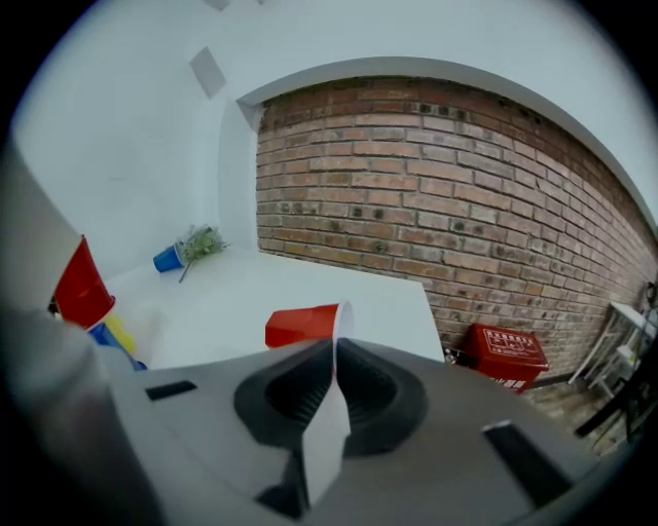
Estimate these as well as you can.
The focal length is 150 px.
Input: Please compute the straight-line distance between point (x=321, y=211) and point (x=323, y=136).
A. 749 millimetres
B. 305 millimetres
C. 1175 millimetres
D. 478 millimetres
Output: B.
Input: Find the distance between point (x=465, y=248) and point (x=311, y=210).
A. 609 millimetres
B. 395 millimetres
Output: A.
Input: How far is point (x=301, y=151) to point (x=256, y=223)?
A. 216 millimetres
B. 787 millimetres
C. 412 millimetres
D. 1504 millimetres
Output: C.
Input: What's the distance from my viewpoint to point (x=301, y=151)?
A. 4438 millimetres
B. 554 millimetres
C. 1109 millimetres
D. 2218 millimetres
Output: B.
Input: I'm trying to figure out if point (x=323, y=136) or point (x=256, y=223) is closer to the camera. Which?
A. point (x=256, y=223)
B. point (x=323, y=136)
Output: B.
Input: Looking at this photo, what's the depth of point (x=321, y=211)?
A. 352 millimetres
B. 603 millimetres
Output: B.
Input: I want the one farther from the camera, point (x=308, y=250) or point (x=465, y=248).
A. point (x=465, y=248)
B. point (x=308, y=250)
Output: B.
